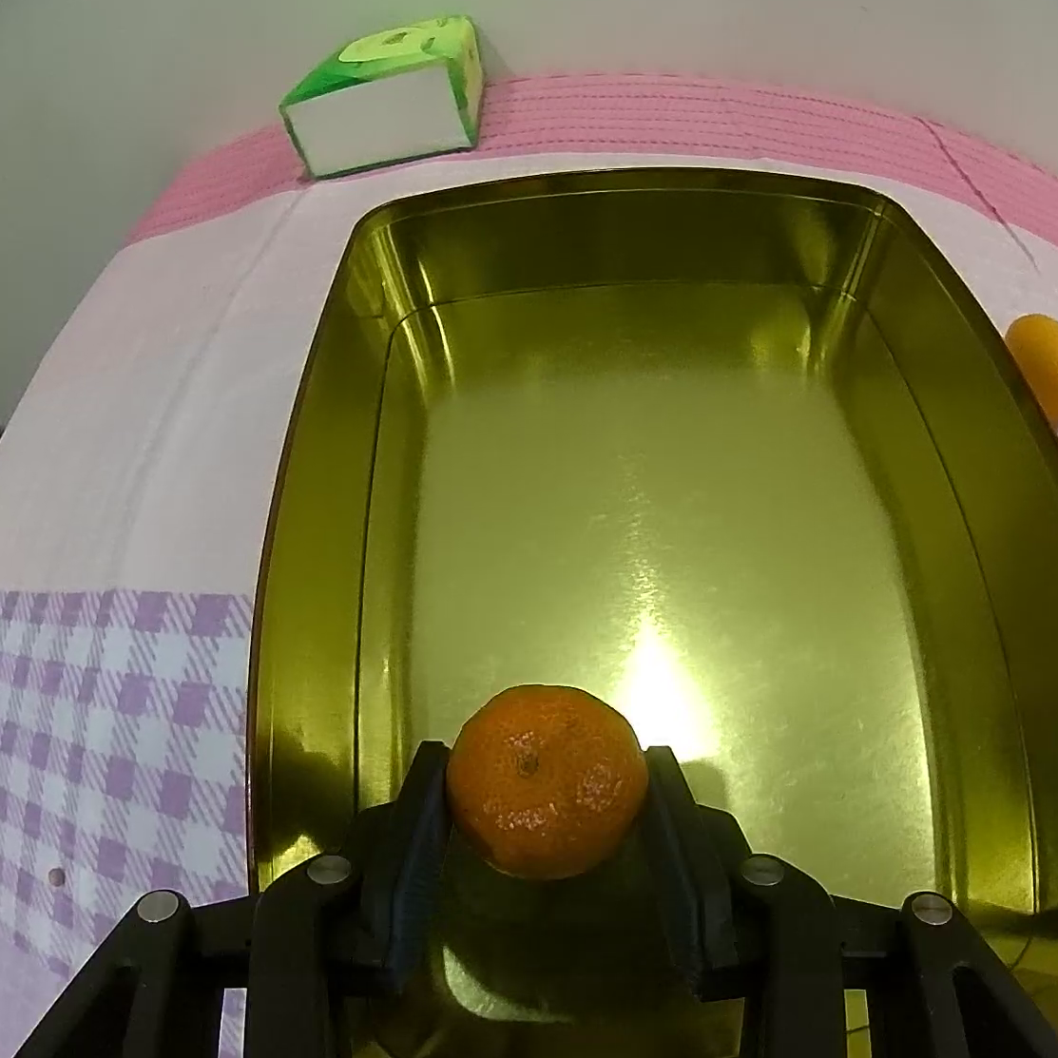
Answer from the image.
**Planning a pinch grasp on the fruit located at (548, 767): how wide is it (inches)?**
Something like 1.4 inches.

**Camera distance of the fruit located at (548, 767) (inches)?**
Looks like 3.8 inches.

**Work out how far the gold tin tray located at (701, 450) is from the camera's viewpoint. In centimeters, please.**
That's 15.2 centimeters.

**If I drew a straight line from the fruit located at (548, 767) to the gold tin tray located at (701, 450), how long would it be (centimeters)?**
approx 9.9 centimeters

